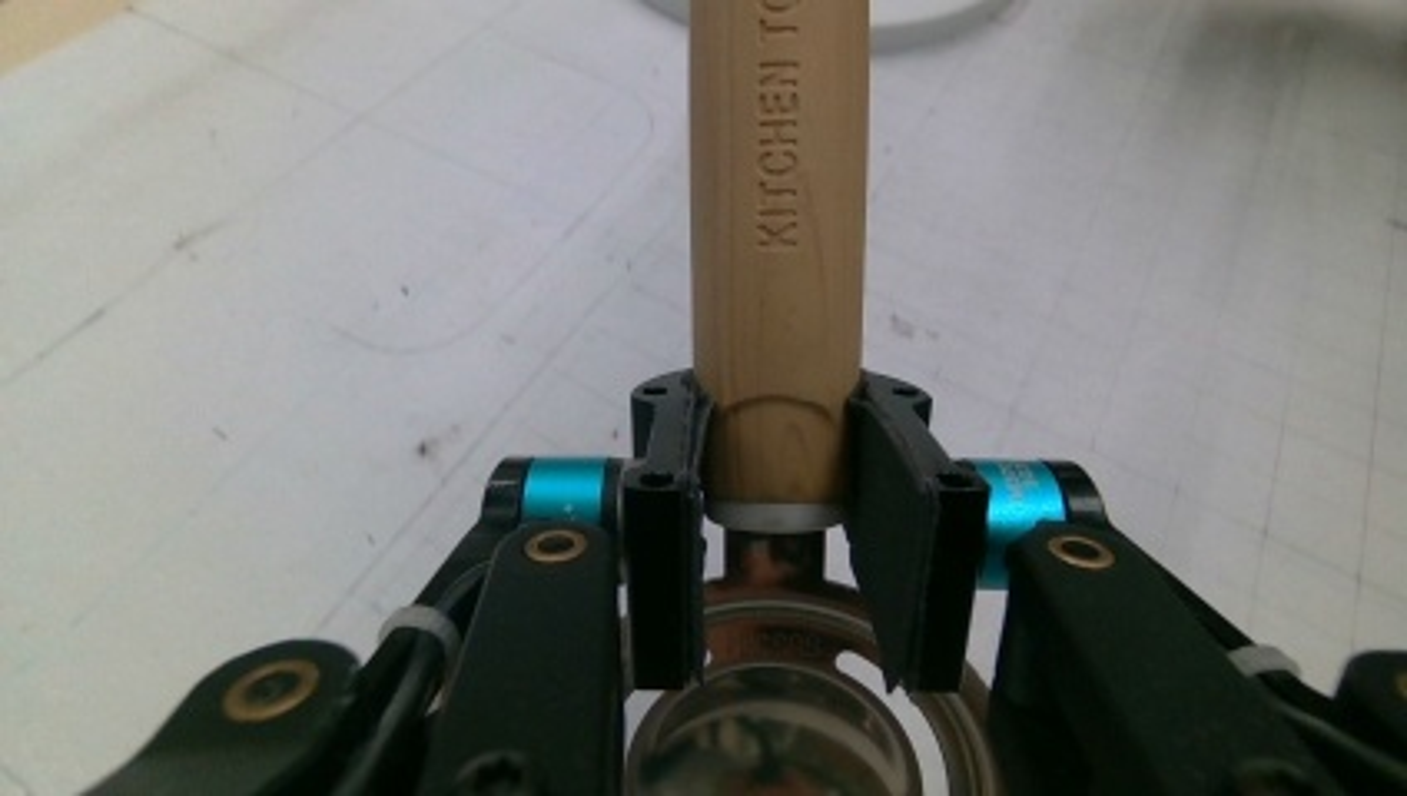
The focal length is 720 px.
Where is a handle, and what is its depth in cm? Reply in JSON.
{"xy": [778, 51], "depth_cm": 8.8}
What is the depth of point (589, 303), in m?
0.228
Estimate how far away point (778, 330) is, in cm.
9.5
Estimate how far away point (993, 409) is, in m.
0.213
